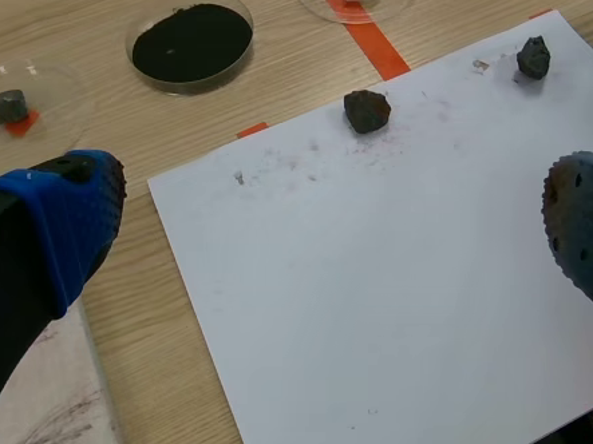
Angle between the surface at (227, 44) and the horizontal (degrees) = 2
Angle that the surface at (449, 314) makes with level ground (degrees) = 0
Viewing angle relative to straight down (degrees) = 25
